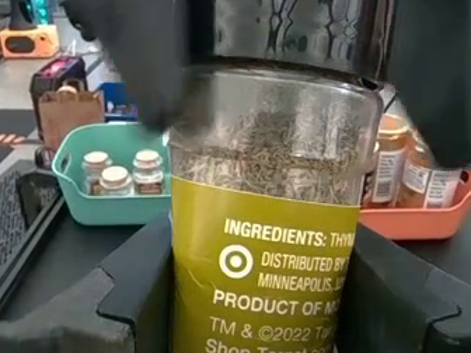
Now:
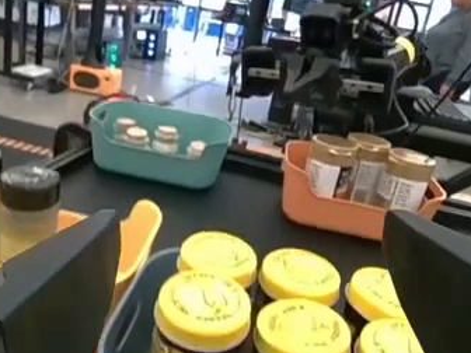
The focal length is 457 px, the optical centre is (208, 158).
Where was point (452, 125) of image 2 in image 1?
hidden
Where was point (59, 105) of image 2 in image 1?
[0, 80]
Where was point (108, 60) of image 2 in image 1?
[38, 17]
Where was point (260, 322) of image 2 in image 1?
out of view
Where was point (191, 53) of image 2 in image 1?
out of view
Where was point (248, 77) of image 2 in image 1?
hidden
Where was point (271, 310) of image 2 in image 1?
out of view
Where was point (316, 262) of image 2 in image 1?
out of view
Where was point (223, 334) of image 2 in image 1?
out of view
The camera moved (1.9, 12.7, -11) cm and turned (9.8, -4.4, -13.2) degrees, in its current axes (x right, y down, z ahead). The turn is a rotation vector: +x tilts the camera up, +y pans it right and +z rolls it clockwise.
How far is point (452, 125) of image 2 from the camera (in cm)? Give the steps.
In image 1: hidden, so can't triangulate
Depth by eye ≈ 104.2 cm
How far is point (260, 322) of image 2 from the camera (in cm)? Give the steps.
In image 1: out of view, so can't triangulate
Depth by eye ≈ 24.0 cm
